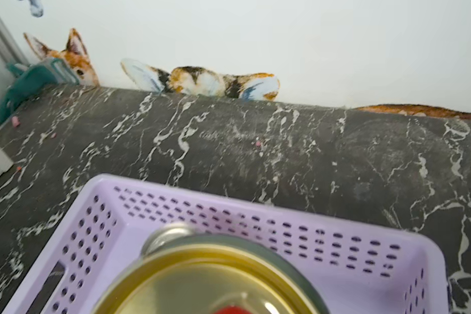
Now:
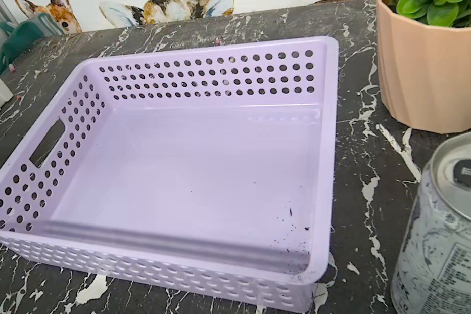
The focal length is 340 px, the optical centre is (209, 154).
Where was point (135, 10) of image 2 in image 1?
[161, 73]
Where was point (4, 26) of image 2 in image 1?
[12, 68]
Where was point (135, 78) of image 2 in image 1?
[157, 206]
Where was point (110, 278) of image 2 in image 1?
out of view
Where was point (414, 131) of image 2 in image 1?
out of view
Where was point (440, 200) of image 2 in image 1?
out of view
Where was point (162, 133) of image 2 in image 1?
hidden
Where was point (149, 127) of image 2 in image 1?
hidden
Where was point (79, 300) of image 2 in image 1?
out of view
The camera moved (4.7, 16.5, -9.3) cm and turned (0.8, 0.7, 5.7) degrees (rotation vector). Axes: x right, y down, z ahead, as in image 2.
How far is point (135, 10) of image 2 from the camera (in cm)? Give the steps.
Same point in image 1: (161, 73)
Lens distortion: small, but non-square pixels can throw off triangulation
Depth by eye: about 72.6 cm
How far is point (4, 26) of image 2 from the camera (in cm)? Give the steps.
Same point in image 1: (12, 68)
Lens distortion: small, but non-square pixels can throw off triangulation
Depth by eye: about 82.2 cm
